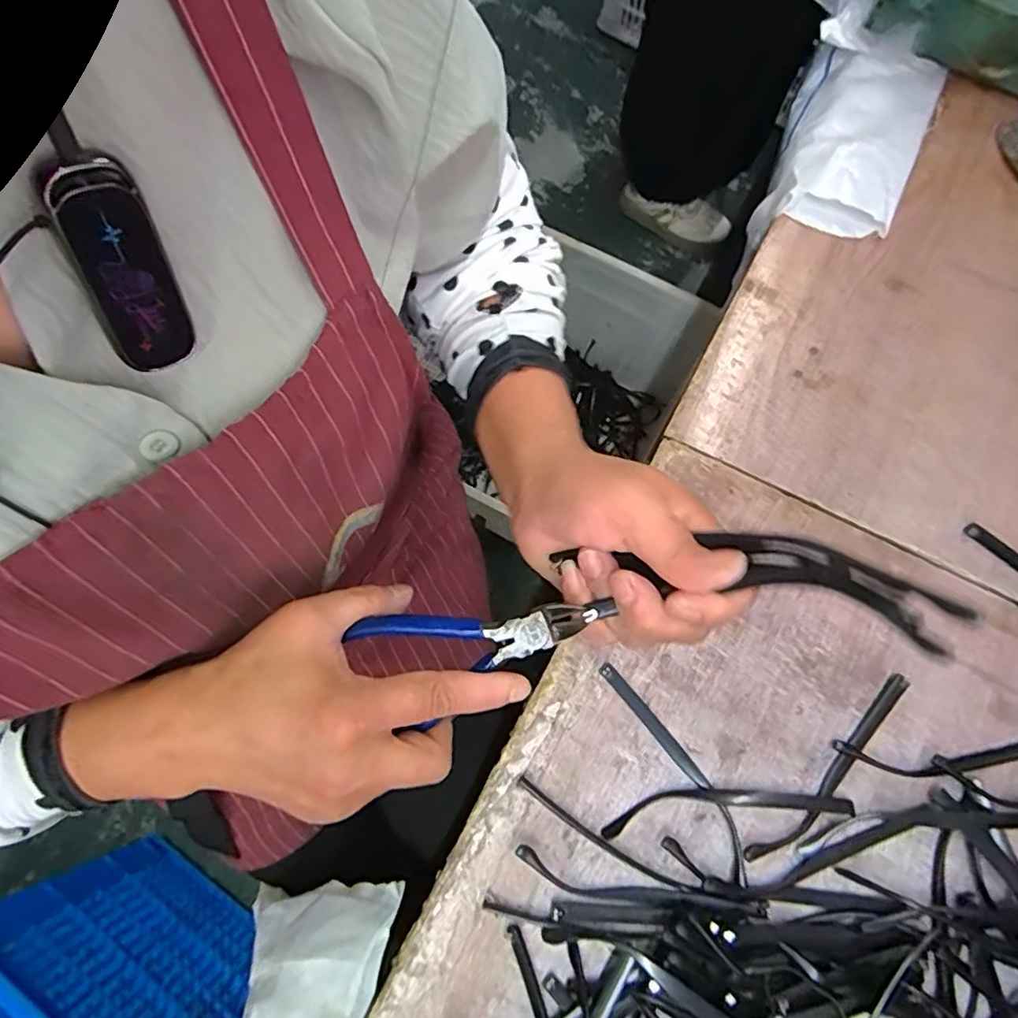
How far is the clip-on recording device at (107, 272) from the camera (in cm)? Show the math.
Edge pixels: (56, 158), (161, 369)
Physical size ~ 7.3 cm
Apparent size = sqrt((161 - 56)**2 + (369 - 158)**2) = 236 px
Focal length ~ 600 px
Depth = focal length * physical size / apparent size = 600 * 7.3 / 236 = 18.6 cm
